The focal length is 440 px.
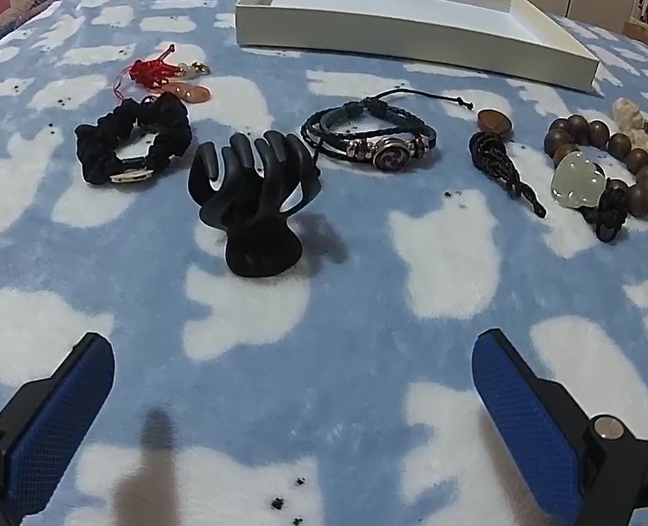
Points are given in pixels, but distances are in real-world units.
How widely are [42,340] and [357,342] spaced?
0.12 meters

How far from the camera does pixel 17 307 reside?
14.4 cm

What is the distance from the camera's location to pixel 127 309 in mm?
152

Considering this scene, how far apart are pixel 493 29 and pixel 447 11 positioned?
0.06 meters

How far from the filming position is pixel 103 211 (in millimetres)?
184

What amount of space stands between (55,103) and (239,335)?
0.740 feet

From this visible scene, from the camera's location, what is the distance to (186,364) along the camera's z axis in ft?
0.46

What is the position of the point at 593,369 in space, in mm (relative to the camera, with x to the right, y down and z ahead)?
(108, 45, 147)

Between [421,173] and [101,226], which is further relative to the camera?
[421,173]

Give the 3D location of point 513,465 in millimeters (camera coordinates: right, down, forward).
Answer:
(61, 66, 121)

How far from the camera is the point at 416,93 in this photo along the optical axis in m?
0.28

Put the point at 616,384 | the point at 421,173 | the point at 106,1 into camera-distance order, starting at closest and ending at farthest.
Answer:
the point at 616,384, the point at 421,173, the point at 106,1

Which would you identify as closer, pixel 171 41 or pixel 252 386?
pixel 252 386

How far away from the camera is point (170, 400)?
0.429 feet

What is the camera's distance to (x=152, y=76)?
259 millimetres

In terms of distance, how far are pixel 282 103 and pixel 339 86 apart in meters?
0.05

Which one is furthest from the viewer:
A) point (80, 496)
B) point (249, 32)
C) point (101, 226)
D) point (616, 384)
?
point (249, 32)

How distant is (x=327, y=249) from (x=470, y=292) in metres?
0.06

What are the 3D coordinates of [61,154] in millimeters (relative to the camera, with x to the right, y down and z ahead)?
(-147, -58, 208)

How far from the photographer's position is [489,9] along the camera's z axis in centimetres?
48.4

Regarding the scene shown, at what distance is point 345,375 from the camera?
143 mm

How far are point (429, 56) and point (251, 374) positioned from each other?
29.6cm

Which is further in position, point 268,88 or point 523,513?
point 268,88
